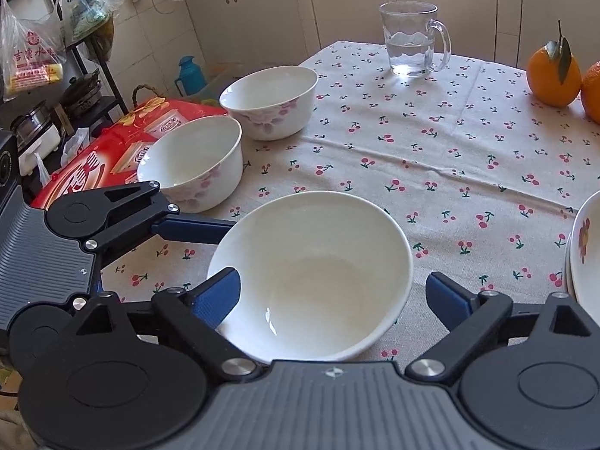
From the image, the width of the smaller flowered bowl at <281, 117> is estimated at 8.6 cm.
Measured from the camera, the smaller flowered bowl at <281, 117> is 30.8 cm away.
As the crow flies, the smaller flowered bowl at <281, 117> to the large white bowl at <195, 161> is 10.4 cm.
